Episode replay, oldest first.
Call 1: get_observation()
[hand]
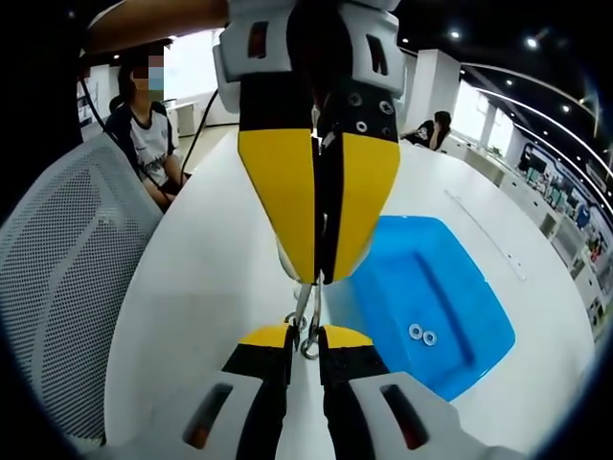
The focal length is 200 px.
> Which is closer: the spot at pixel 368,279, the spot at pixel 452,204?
spot at pixel 368,279
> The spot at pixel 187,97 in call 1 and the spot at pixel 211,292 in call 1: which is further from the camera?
spot at pixel 187,97 in call 1
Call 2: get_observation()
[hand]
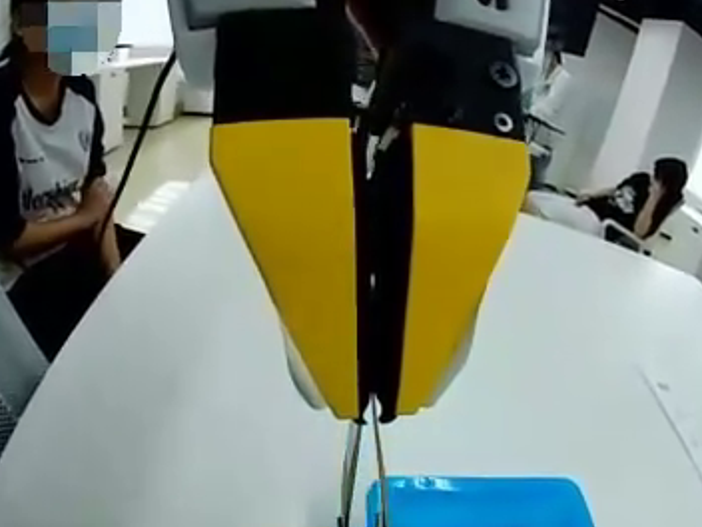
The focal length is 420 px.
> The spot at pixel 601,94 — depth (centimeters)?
375.8
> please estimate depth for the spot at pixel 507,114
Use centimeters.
6.5
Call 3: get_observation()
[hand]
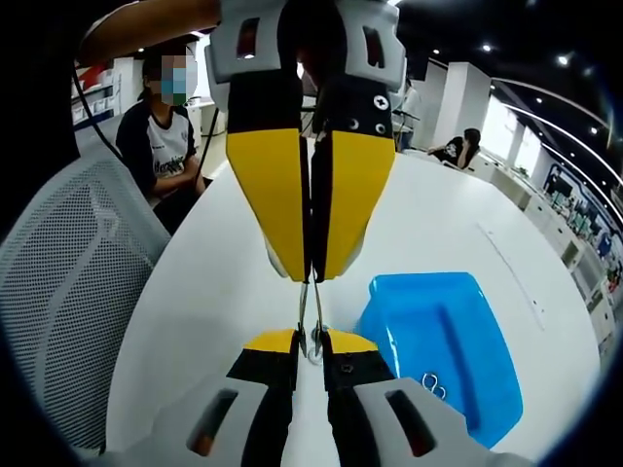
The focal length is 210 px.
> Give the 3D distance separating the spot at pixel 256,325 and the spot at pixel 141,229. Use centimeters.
18.6
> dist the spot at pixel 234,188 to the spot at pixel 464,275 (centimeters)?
36.4
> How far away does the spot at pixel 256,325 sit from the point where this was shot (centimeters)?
16.3
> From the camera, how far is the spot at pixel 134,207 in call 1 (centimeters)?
19.3
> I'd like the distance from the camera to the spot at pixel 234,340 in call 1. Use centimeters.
13.3
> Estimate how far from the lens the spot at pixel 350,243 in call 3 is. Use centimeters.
6.4
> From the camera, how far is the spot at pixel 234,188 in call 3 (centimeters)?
34.0
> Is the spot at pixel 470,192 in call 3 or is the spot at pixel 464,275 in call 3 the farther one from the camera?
spot at pixel 470,192 in call 3
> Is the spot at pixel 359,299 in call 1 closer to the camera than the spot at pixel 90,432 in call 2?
Yes
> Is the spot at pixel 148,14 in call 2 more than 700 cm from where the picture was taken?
No
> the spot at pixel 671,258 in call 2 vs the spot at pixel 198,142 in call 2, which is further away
spot at pixel 198,142 in call 2
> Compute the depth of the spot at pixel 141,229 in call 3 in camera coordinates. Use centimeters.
18.9
